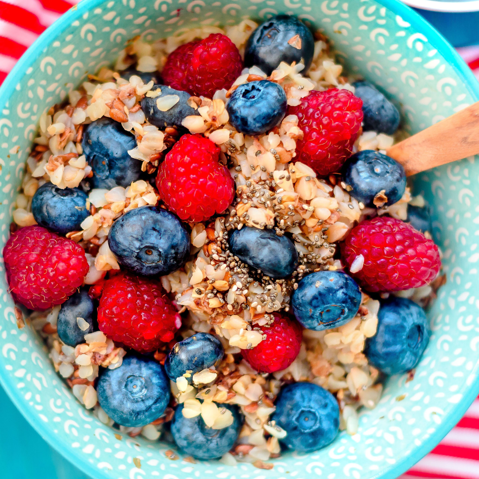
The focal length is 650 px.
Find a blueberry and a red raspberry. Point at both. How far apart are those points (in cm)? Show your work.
Blueberry: pixel (149, 241), depth ≈ 13.9 cm
Red raspberry: pixel (391, 255), depth ≈ 14.6 cm
Gap in the image plane ≈ 5.4 cm
Depth gap = 14.6 - 13.9 = 0.7 cm
Total distance = sqrt(gap in the image plane^2 + depth gap^2) = sqrt(5.4^2 + 0.7^2) = 5.4 cm
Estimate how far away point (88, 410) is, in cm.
15.3
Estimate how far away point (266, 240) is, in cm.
13.9
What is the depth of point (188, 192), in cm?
13.8
